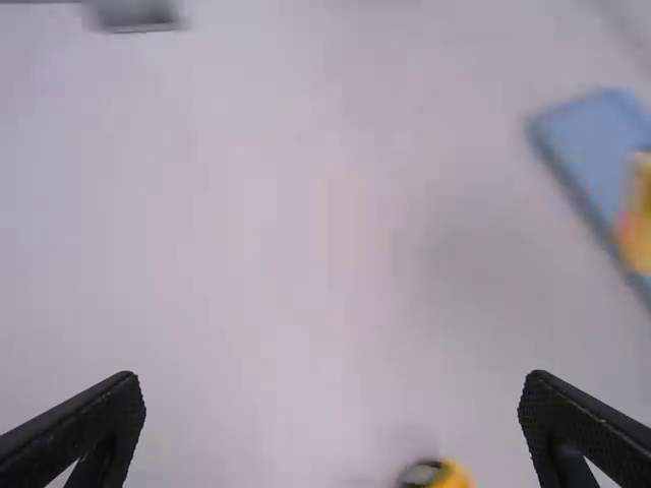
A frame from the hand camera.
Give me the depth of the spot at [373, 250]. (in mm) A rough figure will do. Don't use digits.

three hundred seven millimetres

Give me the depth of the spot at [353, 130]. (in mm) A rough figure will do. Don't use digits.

three hundred forty-nine millimetres

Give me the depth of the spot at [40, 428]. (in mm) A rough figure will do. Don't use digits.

sixty-three millimetres

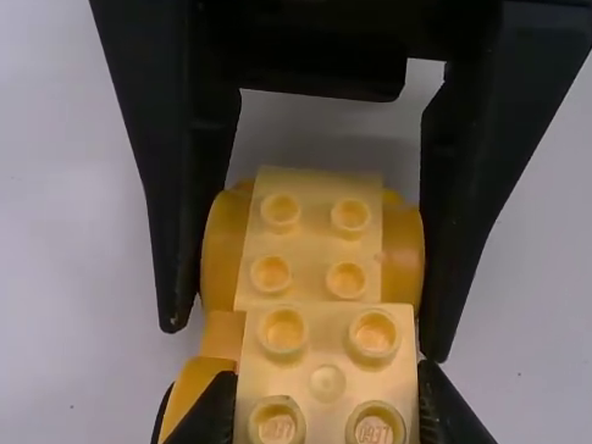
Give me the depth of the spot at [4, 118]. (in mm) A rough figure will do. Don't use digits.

one hundred seventy-nine millimetres

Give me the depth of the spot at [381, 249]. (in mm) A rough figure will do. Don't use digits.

one hundred five millimetres

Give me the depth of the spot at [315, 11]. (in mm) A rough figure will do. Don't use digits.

one hundred millimetres

